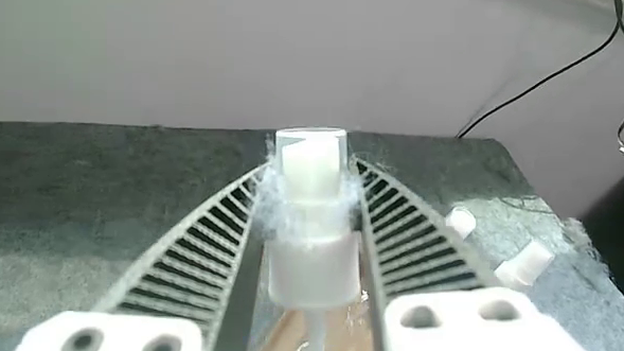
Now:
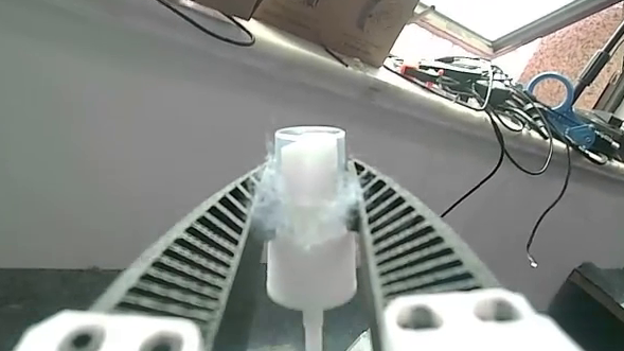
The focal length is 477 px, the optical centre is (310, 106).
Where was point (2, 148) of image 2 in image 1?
[47, 4]
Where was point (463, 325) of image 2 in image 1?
on the gripper
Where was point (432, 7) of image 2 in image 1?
out of view
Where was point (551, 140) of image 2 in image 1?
out of view
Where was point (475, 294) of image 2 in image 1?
on the gripper
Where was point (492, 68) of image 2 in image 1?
out of view
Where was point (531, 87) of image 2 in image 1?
out of view
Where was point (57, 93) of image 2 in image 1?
out of view
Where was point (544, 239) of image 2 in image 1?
out of view
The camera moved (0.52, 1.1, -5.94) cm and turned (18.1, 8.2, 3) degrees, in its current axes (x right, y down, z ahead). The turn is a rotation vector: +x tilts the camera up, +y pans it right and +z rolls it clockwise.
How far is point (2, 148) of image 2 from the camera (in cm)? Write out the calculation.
Same point in image 1: (47, 4)
Lens distortion: small
Without the rotation = (47, 4) rotated by (-18.1, -8.2, -3) degrees = (-48, 171)
Shift in x = -48 - 2 = -50 px
Pixels from centre = -48 - 310 = -358 px
Depth = (focal length * move right - pixels from centre * move ahead) / shift = (477 * 0.52 - (-358) * (-5.94)) / (-50) = (248.04 - 2126.52) / (-50) = -1878.48 / (-50) = 37.6 cm
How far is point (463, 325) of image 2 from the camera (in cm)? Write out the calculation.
Same point in image 1: it moves with the camera, so can't triangulate
Depth by eye ≈ 7.4 cm
